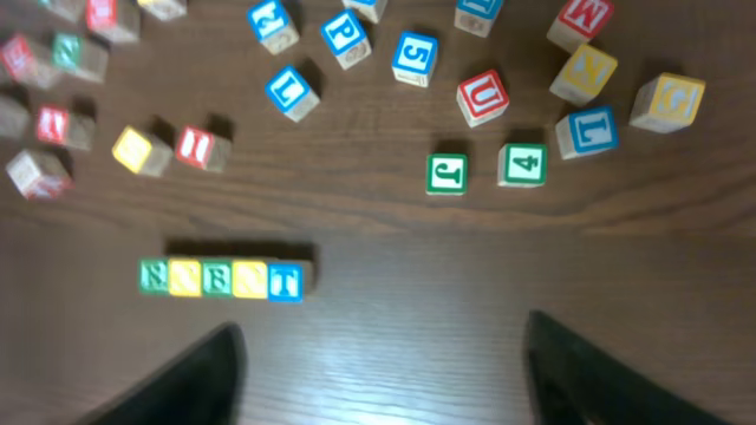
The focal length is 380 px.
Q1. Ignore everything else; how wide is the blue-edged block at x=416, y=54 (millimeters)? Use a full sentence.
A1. The span of the blue-edged block at x=416, y=54 from edge to edge is 33 mm.

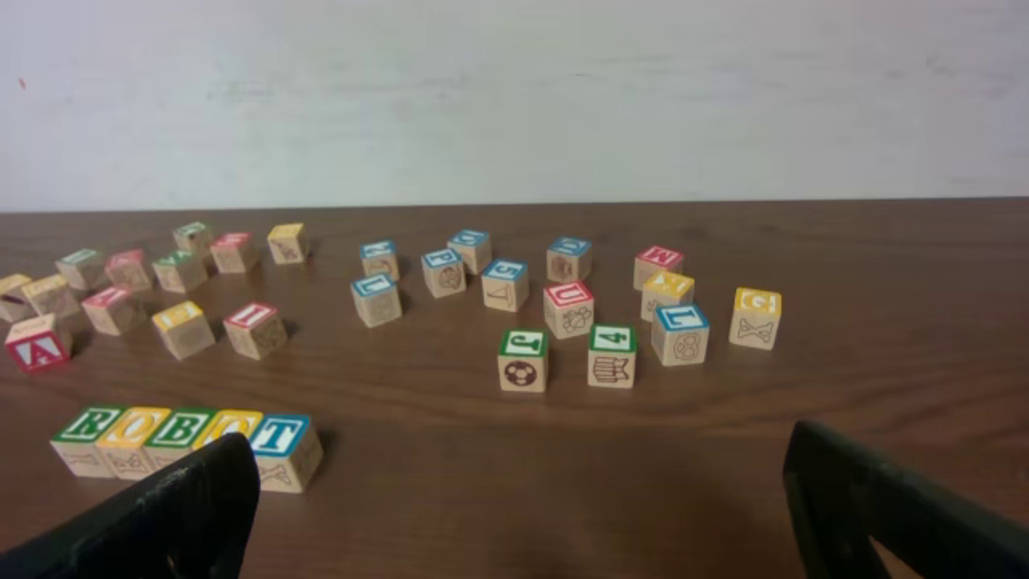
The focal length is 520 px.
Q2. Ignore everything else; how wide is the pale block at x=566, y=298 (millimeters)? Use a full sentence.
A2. The span of the pale block at x=566, y=298 from edge to edge is 37 mm.

